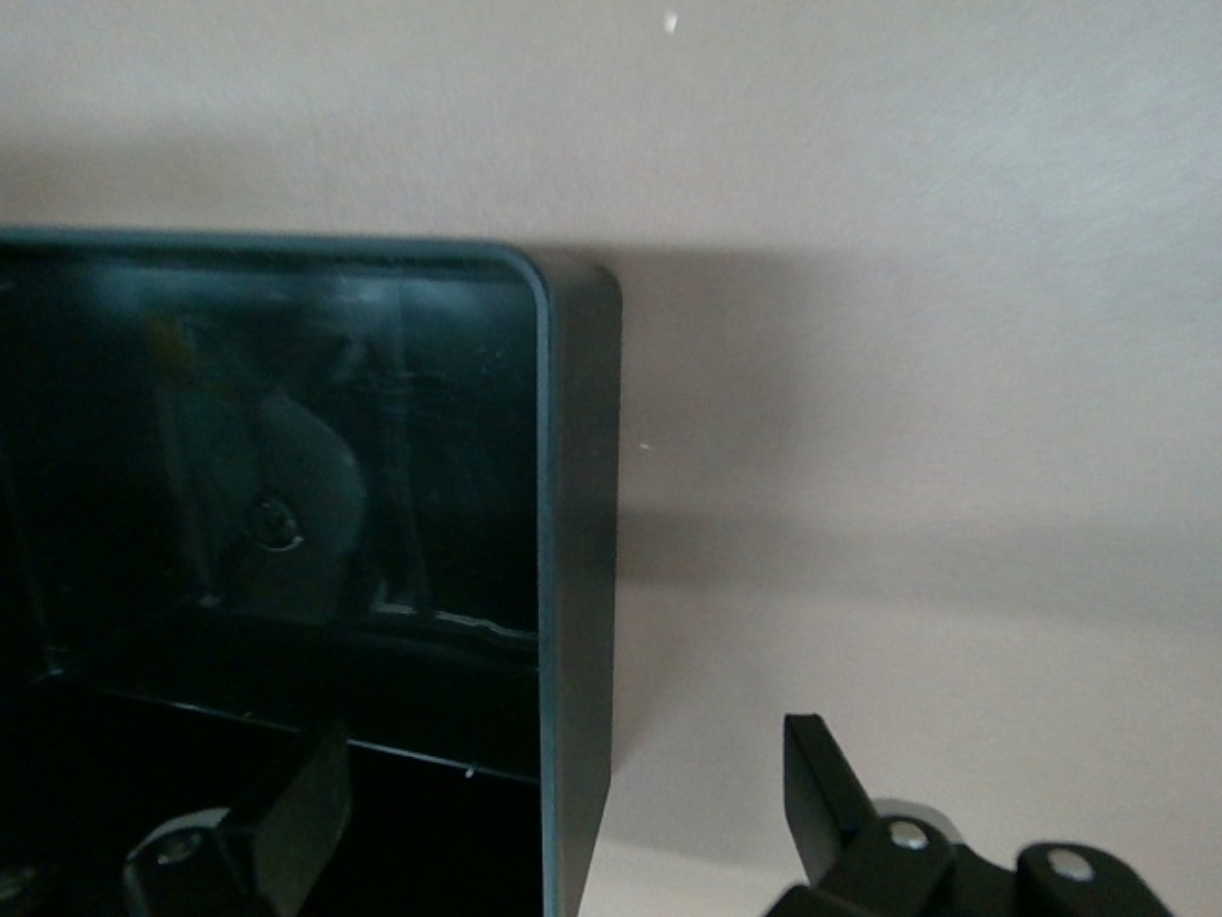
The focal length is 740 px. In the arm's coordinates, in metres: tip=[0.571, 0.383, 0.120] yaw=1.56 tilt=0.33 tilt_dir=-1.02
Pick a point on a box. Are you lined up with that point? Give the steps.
Box: pixel (308, 469)
Going straight down, the gripper lands at: (671, 535)
Offset right in the image ~ -0.150 m
Offset up in the image ~ 0.016 m
Image right, in the arm's axes = (cos(yaw), sin(yaw)) = (cos(1.56), sin(1.56)) = (0.011, 1.000)
Image up, in the arm's axes = (-sin(yaw), cos(yaw)) = (-1.000, 0.011)
Move = offset right * image right + offset up * image up = -0.150 * (0.011, 1.000) + 0.016 * (-1.000, 0.011) = (-0.018, -0.150) m
New position = tip + move = (0.571, 0.383) + (-0.018, -0.150) = (0.553, 0.233) m
Distance to move = sqrt((-0.018)**2 + (-0.150)**2) = 0.151 m
Lined up (within 0.02 m)? 0.151 >= 0.02, so no
